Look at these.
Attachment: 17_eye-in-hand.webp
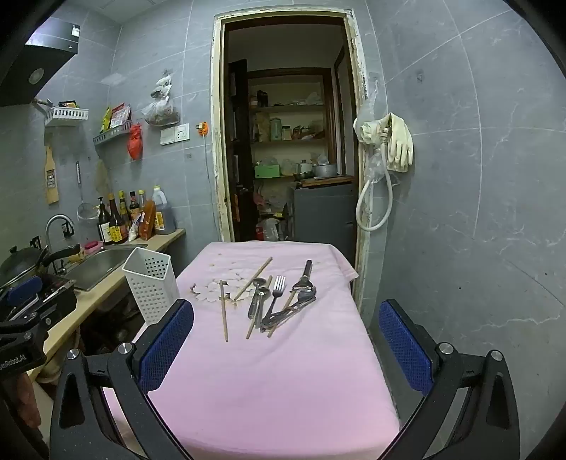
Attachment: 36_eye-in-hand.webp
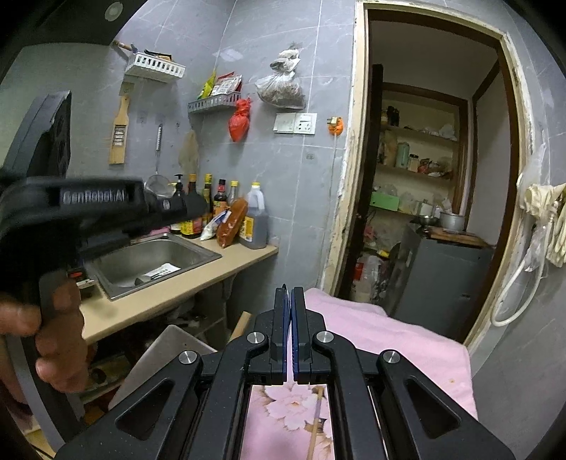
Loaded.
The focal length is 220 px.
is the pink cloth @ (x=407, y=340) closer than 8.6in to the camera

No

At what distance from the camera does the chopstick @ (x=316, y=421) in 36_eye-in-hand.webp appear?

Its depth is about 9.1in.

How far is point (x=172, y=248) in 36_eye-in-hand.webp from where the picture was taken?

It's about 32.4in away.

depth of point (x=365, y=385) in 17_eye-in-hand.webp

Roughly 10.4in from the viewpoint.

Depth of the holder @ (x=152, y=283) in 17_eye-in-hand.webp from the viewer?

Its depth is about 12.9in.

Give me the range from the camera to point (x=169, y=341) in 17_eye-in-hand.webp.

3.1in, roughly.

